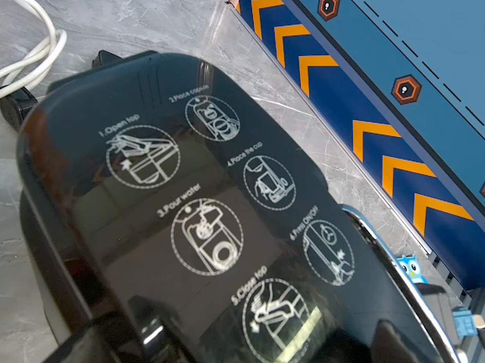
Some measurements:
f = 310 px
distance, fingertips to the black coffee machine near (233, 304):
1.5 centimeters
